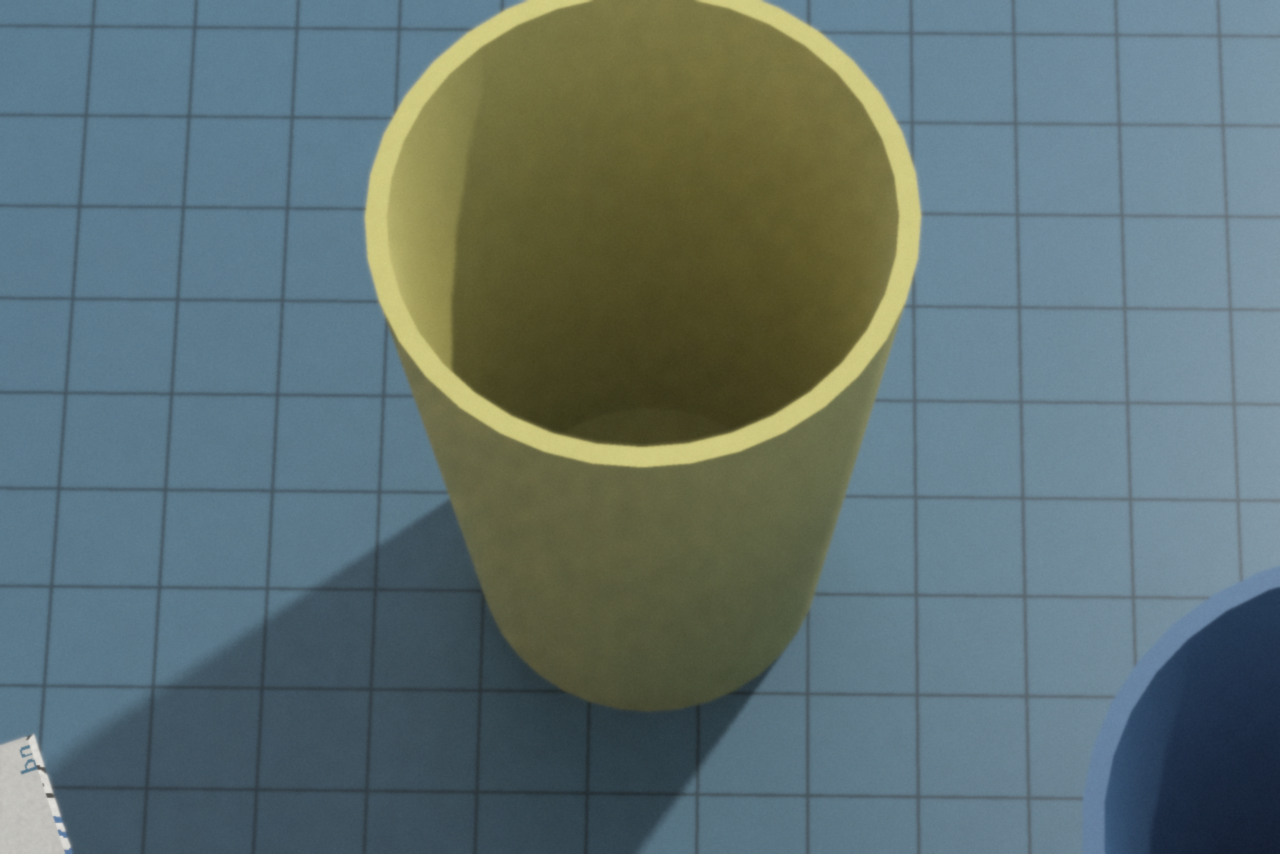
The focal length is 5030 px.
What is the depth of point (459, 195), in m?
0.73
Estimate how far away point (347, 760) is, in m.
0.79
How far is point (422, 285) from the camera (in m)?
0.73
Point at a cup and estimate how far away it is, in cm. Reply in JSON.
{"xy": [644, 312], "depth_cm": 78.3}
